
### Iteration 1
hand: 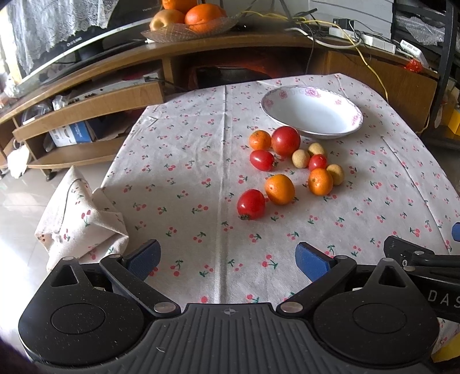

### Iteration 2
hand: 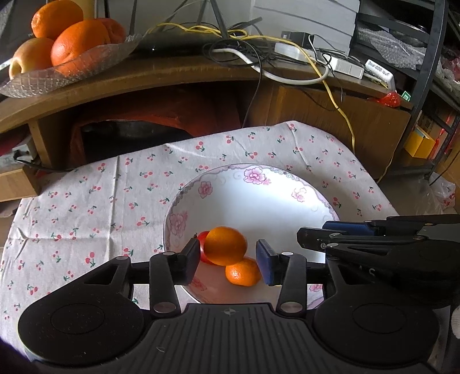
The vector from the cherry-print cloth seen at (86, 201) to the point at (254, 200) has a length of 225 millimetres.
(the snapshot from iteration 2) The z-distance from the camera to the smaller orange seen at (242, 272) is 172 millimetres.
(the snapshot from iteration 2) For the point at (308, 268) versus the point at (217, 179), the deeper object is the point at (217, 179).
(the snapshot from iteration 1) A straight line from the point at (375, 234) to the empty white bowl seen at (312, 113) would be 257 millimetres long.
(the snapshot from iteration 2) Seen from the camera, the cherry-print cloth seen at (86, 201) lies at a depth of 245 millimetres.
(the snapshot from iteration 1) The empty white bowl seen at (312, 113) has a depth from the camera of 367 millimetres.
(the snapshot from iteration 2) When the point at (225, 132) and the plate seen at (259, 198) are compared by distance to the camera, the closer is the plate seen at (259, 198).
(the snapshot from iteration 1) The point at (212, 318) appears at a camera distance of 56 millimetres.
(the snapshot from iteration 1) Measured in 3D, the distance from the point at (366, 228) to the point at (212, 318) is 227 millimetres.
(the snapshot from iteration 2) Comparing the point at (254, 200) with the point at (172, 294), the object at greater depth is the point at (254, 200).
